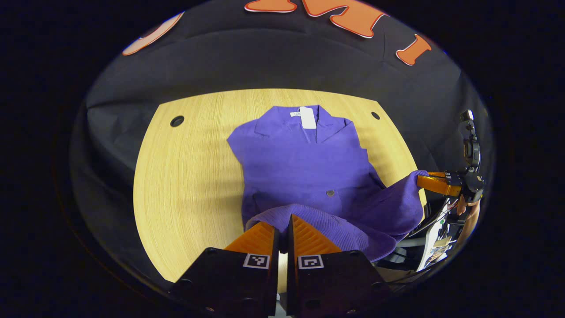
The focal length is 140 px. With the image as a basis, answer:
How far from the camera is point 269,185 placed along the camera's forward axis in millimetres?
328

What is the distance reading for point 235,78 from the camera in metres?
0.408

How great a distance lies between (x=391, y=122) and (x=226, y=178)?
837 mm

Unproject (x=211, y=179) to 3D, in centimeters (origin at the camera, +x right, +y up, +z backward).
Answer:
(-17.9, -4.8, -32.5)

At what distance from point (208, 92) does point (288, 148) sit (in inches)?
16.50

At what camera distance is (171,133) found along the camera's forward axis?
0.364 m

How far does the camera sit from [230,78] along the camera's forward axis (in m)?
0.403

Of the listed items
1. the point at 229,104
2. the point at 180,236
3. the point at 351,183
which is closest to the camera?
the point at 180,236

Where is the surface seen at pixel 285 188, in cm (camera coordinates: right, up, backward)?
(0.9, -6.9, -33.0)

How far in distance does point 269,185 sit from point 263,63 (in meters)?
0.442

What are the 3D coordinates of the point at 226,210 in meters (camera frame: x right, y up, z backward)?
(-0.133, -0.126, -0.301)

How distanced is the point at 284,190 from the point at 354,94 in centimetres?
65.0

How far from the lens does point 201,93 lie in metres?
0.436

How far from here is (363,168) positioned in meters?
0.386

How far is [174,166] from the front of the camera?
0.321 m

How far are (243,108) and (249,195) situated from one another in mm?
333

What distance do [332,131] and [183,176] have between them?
1.581 ft

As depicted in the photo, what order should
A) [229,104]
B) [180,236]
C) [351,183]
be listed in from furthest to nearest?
[229,104] > [351,183] > [180,236]

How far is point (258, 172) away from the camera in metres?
0.340

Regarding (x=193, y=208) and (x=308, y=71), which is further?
(x=308, y=71)

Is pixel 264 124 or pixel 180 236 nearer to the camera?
pixel 180 236

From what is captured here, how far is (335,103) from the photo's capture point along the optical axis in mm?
535
